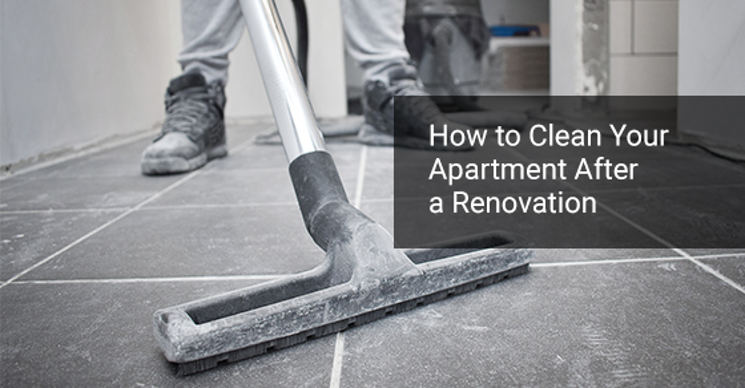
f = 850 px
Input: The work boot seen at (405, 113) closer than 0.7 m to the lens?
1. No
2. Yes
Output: 1.
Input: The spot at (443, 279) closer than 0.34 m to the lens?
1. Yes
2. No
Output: 2.
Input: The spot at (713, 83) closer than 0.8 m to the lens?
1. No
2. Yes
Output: 1.
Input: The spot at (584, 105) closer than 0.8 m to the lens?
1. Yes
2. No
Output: 2.
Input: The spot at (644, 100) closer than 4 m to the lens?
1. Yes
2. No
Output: 1.
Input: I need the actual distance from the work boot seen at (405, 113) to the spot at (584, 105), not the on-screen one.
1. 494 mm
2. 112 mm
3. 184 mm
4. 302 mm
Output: 1.
